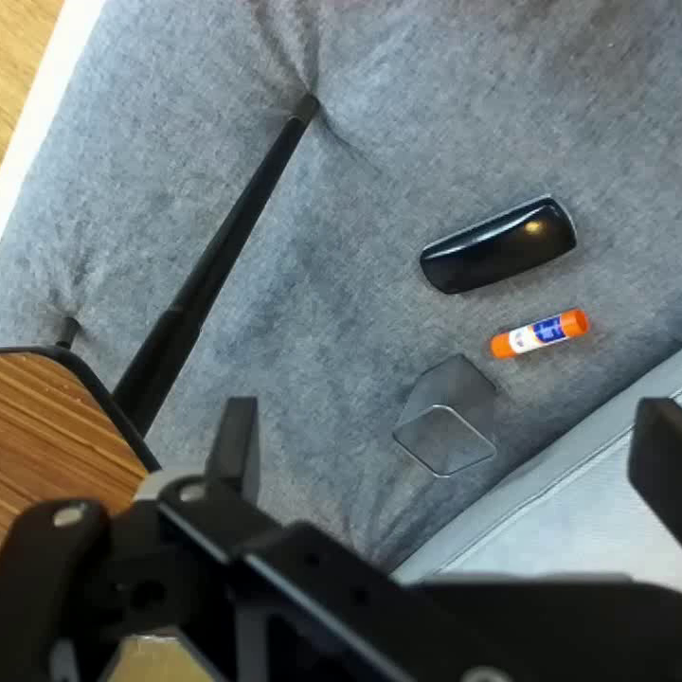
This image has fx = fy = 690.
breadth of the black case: 6.3 centimeters
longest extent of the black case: 15.6 centimeters
